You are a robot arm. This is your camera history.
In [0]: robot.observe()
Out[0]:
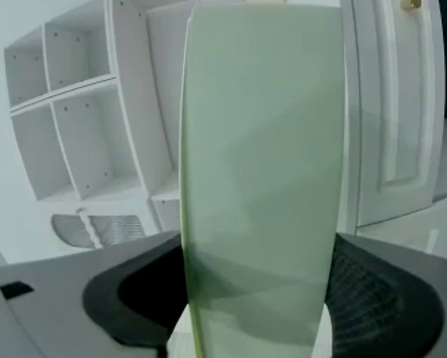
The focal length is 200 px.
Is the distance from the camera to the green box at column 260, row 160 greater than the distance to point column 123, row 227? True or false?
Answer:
False.
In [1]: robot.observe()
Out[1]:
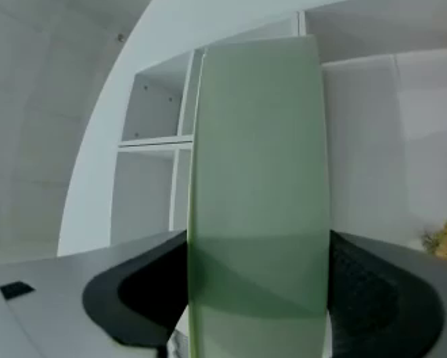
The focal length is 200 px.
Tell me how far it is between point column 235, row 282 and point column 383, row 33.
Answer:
Approximately 24.0 inches.
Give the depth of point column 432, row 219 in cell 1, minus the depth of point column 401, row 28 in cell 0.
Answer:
8.6 inches.
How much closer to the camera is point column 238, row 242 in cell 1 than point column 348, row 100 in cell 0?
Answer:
4.1 inches.
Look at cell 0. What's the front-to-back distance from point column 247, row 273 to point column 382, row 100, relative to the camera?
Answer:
Approximately 4.0 inches.
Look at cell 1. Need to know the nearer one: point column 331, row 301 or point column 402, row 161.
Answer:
Point column 331, row 301.
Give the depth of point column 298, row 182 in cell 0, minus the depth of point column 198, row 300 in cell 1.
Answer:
-0.8 inches.
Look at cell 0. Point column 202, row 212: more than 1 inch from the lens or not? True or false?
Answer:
True.
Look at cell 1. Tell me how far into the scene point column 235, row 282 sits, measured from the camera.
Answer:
Approximately 3.4 inches.
